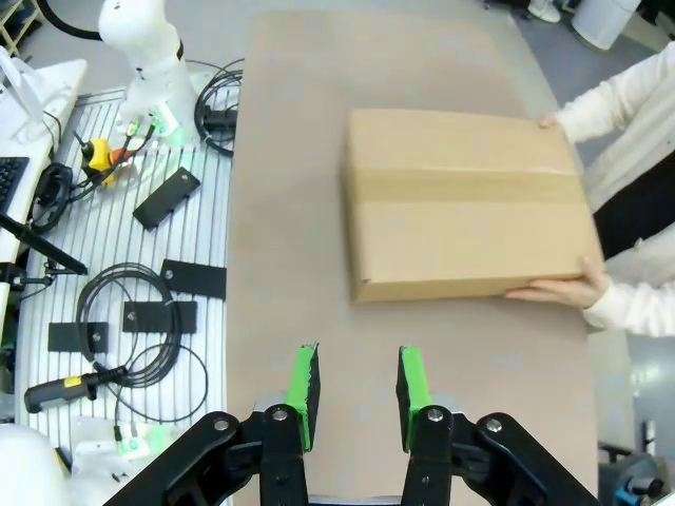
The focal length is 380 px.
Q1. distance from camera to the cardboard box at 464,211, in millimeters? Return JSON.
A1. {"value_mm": 456}

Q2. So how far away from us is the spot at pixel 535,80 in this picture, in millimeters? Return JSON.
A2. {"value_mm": 1992}

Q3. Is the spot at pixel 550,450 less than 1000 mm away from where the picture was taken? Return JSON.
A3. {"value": true}

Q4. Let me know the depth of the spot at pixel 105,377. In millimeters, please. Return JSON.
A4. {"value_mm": 579}

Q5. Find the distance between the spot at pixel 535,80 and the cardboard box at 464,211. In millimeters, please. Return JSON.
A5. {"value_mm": 2157}

